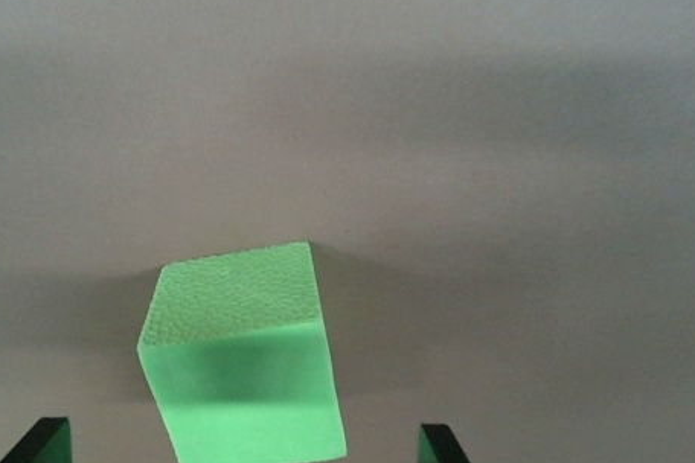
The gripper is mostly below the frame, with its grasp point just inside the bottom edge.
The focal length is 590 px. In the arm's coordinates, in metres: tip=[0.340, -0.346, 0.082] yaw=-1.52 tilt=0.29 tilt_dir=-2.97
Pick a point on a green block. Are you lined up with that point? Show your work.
Green block: at (235, 358)
Where the gripper would land: (246, 383)
Error right in the image ≈ -0.003 m
Error up in the image ≈ 0.010 m
Image right, in the arm's axes = (cos(yaw), sin(yaw)) = (cos(-1.52), sin(-1.52)) = (0.051, -0.999)
Image up, in the arm's axes = (-sin(yaw), cos(yaw)) = (0.999, 0.051)
Move = error right × image right + error up × image up = -0.003 × (0.051, -0.999) + 0.010 × (0.999, 0.051) = (0.010, 0.004) m
New position = tip + move = (0.340, -0.346) + (0.010, 0.004) = (0.350, -0.342) m
Length of the move = √(0.010² + 0.004²) = 0.011 m
Lined up (within 0.02 m)? 0.011 < 0.02, so yes
